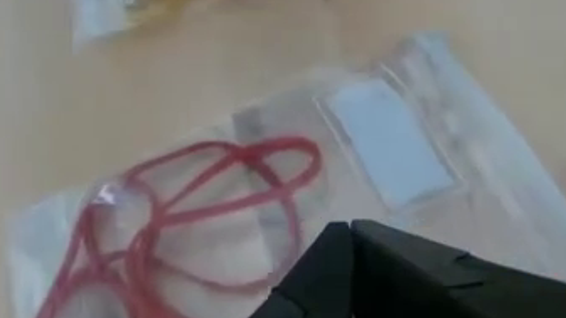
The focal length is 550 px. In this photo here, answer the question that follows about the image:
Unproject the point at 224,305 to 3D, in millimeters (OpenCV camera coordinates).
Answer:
(-16, 42, 157)

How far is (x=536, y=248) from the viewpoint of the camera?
0.475 feet

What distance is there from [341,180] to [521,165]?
0.172 ft

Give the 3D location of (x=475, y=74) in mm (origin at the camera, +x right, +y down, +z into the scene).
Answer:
(61, -27, 171)

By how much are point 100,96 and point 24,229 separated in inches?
2.09

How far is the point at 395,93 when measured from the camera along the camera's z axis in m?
0.175

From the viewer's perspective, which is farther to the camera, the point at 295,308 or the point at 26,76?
the point at 26,76

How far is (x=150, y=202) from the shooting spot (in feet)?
0.580

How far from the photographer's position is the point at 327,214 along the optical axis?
0.162 meters

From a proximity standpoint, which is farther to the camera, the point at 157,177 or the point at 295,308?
the point at 157,177

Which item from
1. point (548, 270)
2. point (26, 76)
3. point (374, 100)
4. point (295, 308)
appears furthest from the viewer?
point (26, 76)

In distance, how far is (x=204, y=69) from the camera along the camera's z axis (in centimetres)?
19.6

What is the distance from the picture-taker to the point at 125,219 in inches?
6.92

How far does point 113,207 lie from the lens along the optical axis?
179 millimetres

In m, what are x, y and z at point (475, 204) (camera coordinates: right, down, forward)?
(0.055, 0.013, 0.154)

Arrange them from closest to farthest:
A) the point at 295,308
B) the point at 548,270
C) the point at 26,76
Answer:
the point at 295,308
the point at 548,270
the point at 26,76

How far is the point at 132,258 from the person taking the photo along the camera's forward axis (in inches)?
6.67

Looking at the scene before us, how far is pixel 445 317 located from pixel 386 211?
0.311 ft

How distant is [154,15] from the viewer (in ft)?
0.696

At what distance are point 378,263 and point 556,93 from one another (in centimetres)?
10.9

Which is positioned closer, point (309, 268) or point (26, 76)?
point (309, 268)

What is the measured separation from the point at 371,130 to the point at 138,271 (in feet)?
0.274

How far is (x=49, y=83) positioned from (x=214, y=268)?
0.338 ft
